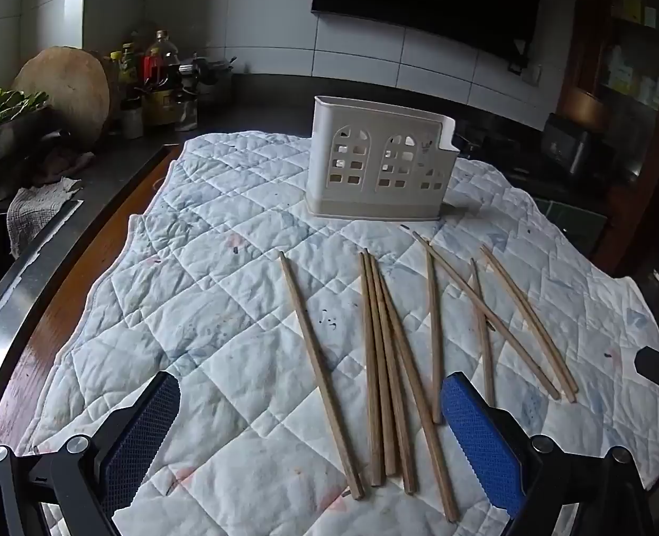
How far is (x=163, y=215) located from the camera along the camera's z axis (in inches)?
14.29

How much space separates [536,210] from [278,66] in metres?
1.00

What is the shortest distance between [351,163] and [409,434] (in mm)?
302

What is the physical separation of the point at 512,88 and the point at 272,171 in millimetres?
1307

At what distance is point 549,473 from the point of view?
0.165ft

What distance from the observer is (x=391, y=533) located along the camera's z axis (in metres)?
0.14

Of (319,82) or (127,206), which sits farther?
(319,82)

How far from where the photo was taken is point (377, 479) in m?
0.17

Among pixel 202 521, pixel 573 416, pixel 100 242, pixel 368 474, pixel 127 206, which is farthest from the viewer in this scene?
pixel 127 206

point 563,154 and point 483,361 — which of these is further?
point 563,154

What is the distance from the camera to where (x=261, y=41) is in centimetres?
98.1

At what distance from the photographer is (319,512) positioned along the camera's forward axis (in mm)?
153

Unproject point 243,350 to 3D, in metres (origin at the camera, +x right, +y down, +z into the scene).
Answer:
(-0.066, 0.063, 0.241)

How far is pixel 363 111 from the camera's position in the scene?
336 mm

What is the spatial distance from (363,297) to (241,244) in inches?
5.78

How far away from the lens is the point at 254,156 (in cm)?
57.5

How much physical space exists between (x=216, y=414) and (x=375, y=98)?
1256mm

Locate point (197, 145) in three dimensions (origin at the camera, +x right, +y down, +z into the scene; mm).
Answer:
(-271, -259, 606)

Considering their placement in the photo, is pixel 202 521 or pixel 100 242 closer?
pixel 202 521

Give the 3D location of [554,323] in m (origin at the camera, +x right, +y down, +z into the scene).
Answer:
(0.269, 0.062, 0.317)

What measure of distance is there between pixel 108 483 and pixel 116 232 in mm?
396

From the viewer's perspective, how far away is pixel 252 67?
1.04 meters

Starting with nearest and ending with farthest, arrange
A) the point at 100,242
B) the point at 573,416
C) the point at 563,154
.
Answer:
the point at 573,416 → the point at 100,242 → the point at 563,154
